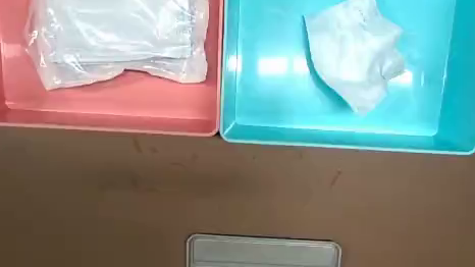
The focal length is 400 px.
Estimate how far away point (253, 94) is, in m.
0.559
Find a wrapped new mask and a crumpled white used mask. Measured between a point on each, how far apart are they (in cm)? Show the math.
Wrapped new mask: at (118, 33), depth ≈ 49.7 cm
Crumpled white used mask: at (355, 49), depth ≈ 54.0 cm
Offset in the image plane ≈ 30.8 cm
Depth offset = 54.0 - 49.7 = 4.3 cm
Straight-line distance = √(offset in the image plane² + depth offset²) = √(30.8² + 4.3²) = 31.1 cm
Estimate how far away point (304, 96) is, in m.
0.562
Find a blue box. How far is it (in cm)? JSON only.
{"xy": [359, 140], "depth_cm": 53.2}
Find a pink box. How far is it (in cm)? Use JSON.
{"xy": [104, 119], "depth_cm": 51.7}
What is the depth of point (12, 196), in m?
0.575
